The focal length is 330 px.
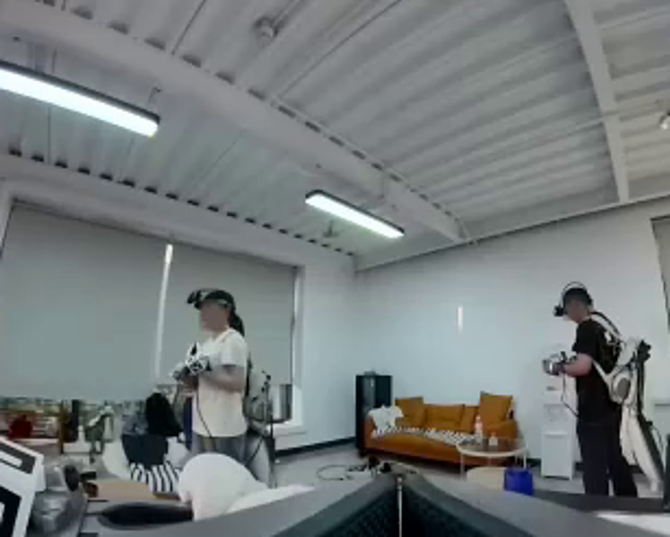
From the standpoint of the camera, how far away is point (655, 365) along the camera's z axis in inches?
84.30

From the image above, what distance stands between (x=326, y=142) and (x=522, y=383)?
10.551 feet

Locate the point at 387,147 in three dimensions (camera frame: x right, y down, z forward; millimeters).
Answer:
(423, -1045, 2741)

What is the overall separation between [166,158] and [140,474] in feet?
9.29

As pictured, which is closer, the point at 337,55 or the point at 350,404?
the point at 337,55

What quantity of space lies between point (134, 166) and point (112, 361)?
2.06 metres

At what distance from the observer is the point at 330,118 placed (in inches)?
96.75

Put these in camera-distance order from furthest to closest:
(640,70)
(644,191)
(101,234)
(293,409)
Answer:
(293,409)
(101,234)
(644,191)
(640,70)

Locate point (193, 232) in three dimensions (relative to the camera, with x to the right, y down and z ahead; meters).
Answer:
(-1.688, -0.441, 3.894)

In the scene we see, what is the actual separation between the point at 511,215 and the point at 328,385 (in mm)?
3432

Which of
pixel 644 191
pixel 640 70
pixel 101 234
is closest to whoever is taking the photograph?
pixel 640 70

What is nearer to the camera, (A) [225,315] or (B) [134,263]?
(A) [225,315]

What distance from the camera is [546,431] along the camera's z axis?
255.8cm

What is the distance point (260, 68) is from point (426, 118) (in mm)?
1229

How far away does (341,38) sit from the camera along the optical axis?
1770 millimetres

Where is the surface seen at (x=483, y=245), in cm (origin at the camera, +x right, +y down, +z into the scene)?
(187.8, -32.5, 392.0)

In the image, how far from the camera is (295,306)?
4.82 metres

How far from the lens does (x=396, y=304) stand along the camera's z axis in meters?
4.76

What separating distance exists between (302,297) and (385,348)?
4.680 feet

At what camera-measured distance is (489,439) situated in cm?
247.1

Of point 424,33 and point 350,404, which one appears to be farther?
point 350,404

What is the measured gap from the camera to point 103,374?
3.25 meters

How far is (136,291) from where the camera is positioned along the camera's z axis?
3660mm
